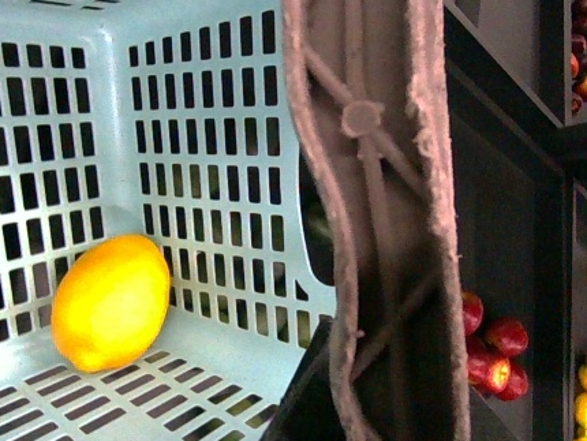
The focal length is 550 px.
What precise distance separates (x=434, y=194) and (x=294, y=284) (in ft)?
0.735

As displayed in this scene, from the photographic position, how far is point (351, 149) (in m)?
0.073

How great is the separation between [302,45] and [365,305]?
0.114 ft

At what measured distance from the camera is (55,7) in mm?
297

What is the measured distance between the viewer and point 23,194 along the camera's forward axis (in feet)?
1.024

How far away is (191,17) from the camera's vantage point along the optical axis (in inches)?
11.35

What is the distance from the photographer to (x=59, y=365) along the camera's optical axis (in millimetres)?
334

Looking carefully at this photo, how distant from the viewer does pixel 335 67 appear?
0.072m

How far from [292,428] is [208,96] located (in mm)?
244

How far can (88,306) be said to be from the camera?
11.78 inches

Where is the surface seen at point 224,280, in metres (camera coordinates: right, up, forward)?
(-0.040, -0.035, 0.318)

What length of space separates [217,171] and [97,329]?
0.356 ft

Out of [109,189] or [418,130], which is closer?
[418,130]

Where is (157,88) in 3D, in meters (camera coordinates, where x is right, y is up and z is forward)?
(-0.078, 0.077, 0.317)

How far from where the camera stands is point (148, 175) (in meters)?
0.340

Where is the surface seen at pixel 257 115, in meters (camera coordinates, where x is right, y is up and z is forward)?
(-0.018, 0.054, 0.281)

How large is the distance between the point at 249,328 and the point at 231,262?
0.130ft

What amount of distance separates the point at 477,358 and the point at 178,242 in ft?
2.251

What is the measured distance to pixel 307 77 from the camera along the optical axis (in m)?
0.071

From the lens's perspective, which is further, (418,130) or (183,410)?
(183,410)
